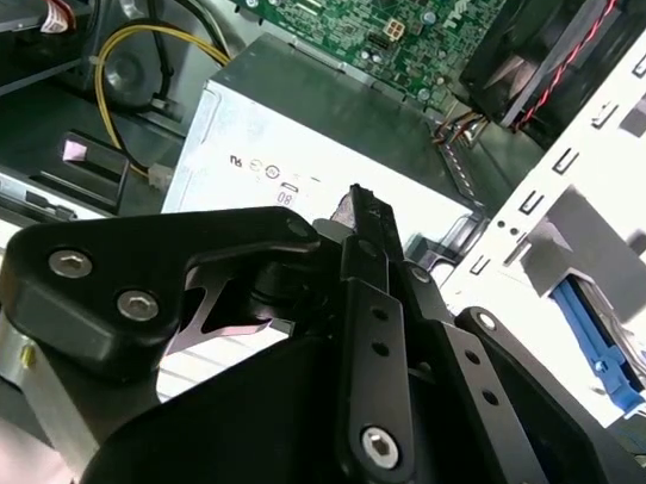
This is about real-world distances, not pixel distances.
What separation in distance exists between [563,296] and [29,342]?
0.381 m

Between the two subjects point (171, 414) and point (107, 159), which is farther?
point (107, 159)

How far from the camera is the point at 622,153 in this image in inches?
14.06

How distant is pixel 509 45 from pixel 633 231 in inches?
9.76

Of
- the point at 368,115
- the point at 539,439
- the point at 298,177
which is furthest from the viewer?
the point at 368,115

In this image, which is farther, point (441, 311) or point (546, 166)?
point (546, 166)

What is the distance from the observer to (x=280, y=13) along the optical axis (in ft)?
1.020

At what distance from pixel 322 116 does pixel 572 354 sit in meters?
0.395

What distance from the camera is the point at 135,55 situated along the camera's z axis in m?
0.337

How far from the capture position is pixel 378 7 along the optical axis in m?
0.305

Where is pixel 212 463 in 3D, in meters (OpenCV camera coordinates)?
(-0.014, 0.029, 0.061)

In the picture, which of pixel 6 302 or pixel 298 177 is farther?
pixel 298 177

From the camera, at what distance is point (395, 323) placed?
0.292 ft

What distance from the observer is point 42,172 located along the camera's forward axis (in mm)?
221

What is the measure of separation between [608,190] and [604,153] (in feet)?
0.109

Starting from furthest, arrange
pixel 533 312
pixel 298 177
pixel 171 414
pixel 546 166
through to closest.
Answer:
pixel 533 312
pixel 298 177
pixel 546 166
pixel 171 414

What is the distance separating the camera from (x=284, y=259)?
106mm

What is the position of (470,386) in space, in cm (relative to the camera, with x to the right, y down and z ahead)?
(2.5, 2.5, 8.0)

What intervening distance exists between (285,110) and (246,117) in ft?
0.059

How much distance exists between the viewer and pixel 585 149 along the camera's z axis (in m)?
0.188

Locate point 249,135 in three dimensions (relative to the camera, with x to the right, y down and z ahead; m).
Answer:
(-0.032, -0.047, 0.208)

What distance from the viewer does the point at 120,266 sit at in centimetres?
7.9

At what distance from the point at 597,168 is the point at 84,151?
357 millimetres
